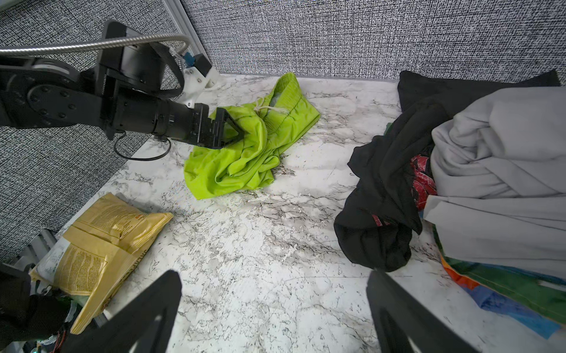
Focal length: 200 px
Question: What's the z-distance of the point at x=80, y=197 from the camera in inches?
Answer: 24

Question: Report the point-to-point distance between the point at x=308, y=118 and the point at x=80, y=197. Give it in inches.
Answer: 29

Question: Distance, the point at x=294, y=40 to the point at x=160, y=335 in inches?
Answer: 27

